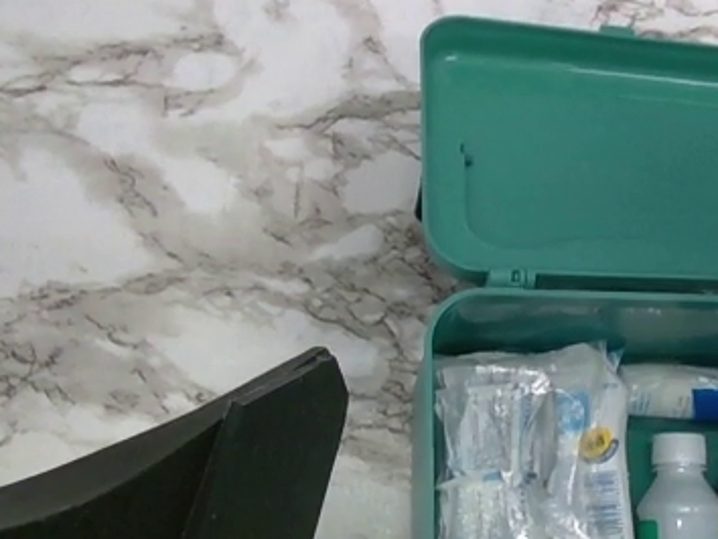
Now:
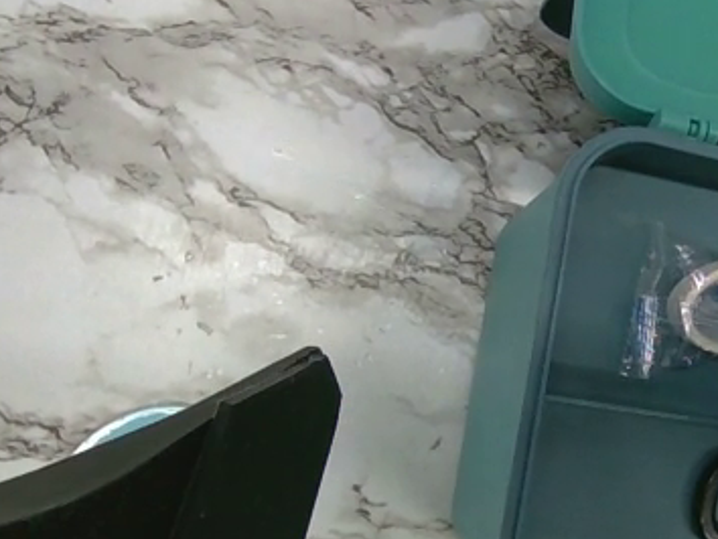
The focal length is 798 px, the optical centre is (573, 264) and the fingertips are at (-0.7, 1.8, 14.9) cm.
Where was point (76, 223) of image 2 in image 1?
[77, 446]
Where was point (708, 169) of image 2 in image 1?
[529, 304]
